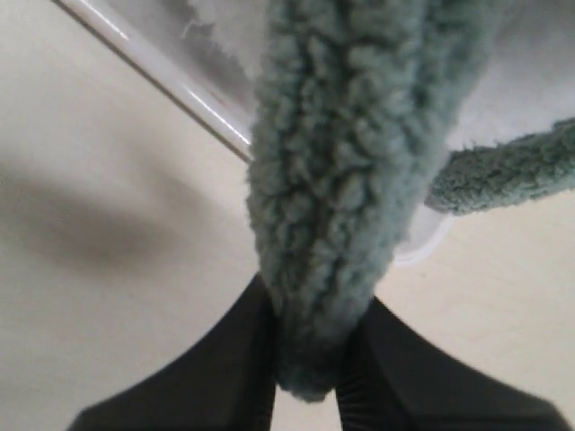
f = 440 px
[INFO] the green scarf at pixel (331, 179) distance from lens (cm): 7.4
[INFO] real distance the point at (89, 62) to the green scarf at pixel (331, 179) (cm): 10.3
[INFO] the point at (138, 228)–the point at (174, 109) distance (cm): 4.4
[INFO] the point at (138, 228) observed depth (cm): 15.7
[INFO] camera-to-point at (174, 109) distance (cm): 15.5
